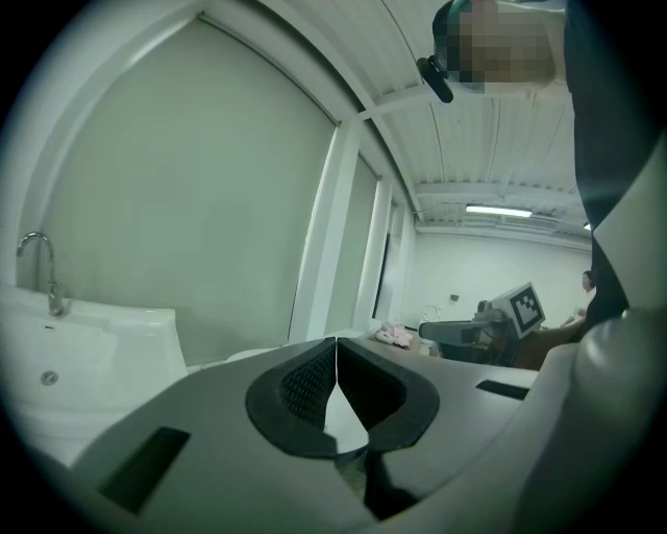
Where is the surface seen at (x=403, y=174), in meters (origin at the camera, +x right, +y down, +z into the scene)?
(1.075, -1.375, 2.133)

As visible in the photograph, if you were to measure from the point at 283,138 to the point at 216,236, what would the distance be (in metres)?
0.84

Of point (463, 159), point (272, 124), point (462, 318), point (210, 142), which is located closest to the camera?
point (210, 142)

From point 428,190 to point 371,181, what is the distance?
1.24m

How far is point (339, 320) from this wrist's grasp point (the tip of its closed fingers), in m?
1.76

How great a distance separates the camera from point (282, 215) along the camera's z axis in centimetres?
105.0

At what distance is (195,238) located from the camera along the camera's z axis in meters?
0.64

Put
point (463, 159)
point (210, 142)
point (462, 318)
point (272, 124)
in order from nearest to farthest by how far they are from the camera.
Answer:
point (210, 142), point (272, 124), point (463, 159), point (462, 318)

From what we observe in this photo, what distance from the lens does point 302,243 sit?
123.0 cm

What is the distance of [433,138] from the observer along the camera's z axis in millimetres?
1501

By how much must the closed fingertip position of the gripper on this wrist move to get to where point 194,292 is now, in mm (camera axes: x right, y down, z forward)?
(-733, 98, 544)

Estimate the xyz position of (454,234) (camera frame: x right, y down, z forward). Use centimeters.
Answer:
(297.8, -72.6, 330.5)

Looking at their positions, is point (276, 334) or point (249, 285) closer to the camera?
point (249, 285)

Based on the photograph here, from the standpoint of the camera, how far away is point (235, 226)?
0.80 meters

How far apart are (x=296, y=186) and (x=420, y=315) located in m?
3.94

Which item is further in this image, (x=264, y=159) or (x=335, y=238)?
(x=335, y=238)

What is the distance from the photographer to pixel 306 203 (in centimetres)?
120.7

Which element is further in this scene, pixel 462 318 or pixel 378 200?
pixel 462 318

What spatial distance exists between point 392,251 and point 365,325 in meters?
1.47

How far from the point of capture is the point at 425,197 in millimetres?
2808

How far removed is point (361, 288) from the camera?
2063 mm

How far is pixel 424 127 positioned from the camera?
4.577ft

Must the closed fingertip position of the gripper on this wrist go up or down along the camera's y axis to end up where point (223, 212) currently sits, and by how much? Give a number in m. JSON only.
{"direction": "up", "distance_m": 0.334}

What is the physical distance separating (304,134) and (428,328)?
1.50 metres

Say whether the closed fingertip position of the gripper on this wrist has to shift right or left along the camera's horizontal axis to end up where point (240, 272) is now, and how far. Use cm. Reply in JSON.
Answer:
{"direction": "left", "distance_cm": 56.7}

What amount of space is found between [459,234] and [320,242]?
3776mm

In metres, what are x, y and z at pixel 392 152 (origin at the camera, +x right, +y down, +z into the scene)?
(0.764, -1.457, 1.753)
